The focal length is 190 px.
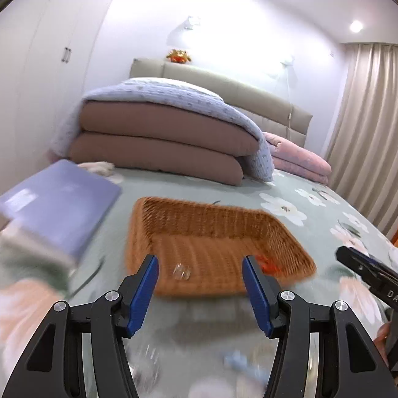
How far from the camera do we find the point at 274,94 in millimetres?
1692

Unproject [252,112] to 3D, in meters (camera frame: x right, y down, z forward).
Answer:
(0.499, -0.823, 1.609)

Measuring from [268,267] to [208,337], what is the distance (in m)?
0.173

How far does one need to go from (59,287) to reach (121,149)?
17.59 inches

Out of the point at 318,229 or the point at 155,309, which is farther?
the point at 318,229

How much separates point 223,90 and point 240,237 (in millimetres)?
1517

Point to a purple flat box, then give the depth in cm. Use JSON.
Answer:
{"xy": [59, 205], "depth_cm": 26.4}

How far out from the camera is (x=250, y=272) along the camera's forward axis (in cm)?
9.8

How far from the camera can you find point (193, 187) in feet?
1.878

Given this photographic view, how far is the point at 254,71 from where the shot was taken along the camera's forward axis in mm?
1572

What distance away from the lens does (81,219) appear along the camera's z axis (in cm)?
27.9

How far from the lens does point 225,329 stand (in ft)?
0.655

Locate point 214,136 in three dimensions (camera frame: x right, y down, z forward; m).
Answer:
(0.051, -0.208, 0.606)

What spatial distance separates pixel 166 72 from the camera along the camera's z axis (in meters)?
1.335

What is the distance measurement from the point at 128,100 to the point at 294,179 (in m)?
1.079

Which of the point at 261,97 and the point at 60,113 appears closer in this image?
the point at 60,113

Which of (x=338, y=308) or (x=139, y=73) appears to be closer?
(x=338, y=308)

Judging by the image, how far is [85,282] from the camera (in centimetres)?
20.6

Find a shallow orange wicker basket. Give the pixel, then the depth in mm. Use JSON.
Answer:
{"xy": [224, 214], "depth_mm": 365}
